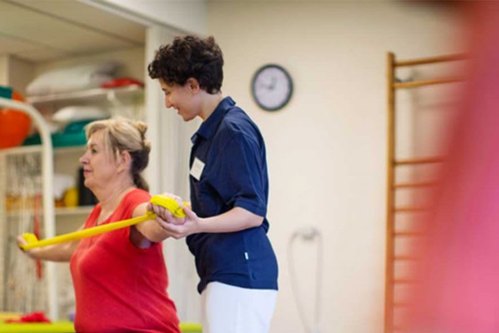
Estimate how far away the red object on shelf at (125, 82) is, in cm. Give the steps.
Opposite edges: (101, 85), (144, 84)
True size ~ 28.9 cm
Apparent size = sqrt((144 - 101)**2 + (85 - 84)**2) = 43 px
Focal length ~ 820 px
Distance from the camera = focal length * true size / apparent size = 820 * 28.9 / 43 = 551.1 cm
